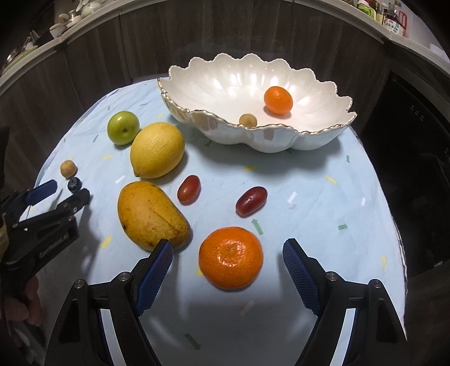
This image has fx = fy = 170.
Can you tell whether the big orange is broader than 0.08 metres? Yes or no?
no
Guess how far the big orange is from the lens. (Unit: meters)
~0.105 metres
